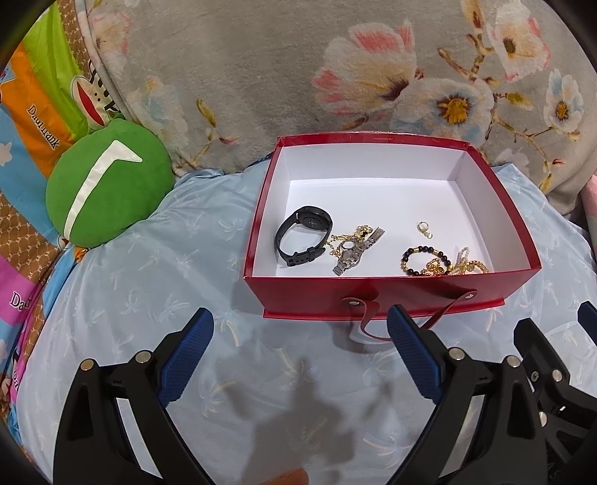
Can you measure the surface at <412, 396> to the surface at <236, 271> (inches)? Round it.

Approximately 11 inches.

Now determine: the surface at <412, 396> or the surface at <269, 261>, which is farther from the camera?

The surface at <269, 261>.

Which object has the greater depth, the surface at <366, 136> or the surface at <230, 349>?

The surface at <366, 136>.

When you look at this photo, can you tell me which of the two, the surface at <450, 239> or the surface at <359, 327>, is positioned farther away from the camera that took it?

The surface at <450, 239>.

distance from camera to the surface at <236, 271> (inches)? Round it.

Approximately 12 inches.

